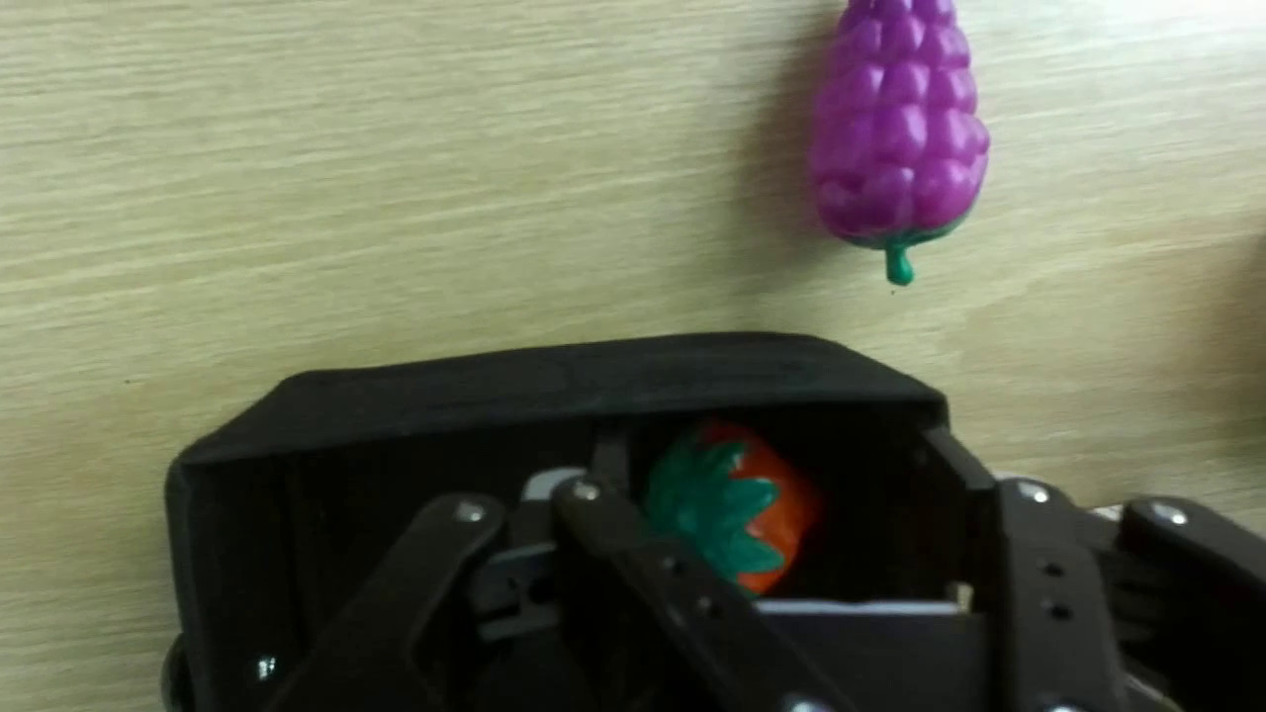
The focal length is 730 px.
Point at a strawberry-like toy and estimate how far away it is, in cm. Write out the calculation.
Pixel: (898, 154)
Edges: (813, 142), (989, 142)
Span in the image = 989 - 813 = 176 px
Actual span: about 4.3 cm
Depth = focal length * actual span / span in the image = 730 * 4.3 / 176 = 17.8 cm
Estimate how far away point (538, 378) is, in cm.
18.7
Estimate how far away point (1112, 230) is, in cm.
23.4
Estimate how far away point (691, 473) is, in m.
0.204
